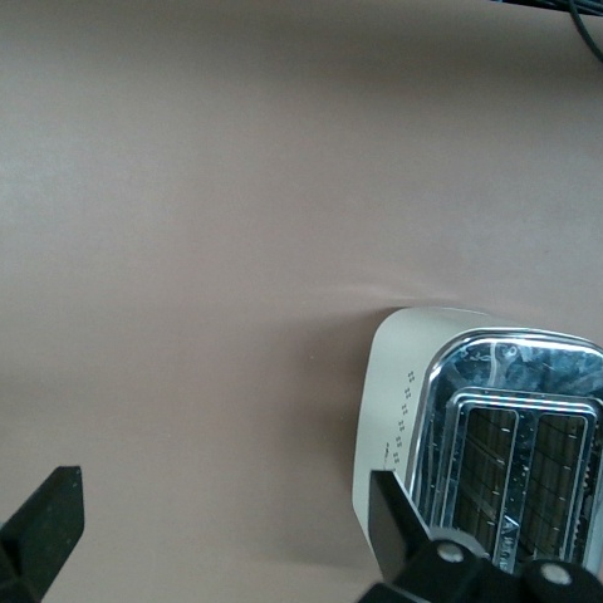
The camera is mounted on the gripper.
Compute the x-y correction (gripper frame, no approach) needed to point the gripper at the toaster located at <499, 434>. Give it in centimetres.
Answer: Go 19 centimetres to the right and 6 centimetres down.
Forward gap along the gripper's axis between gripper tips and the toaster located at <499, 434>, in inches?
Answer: 8 inches forward.
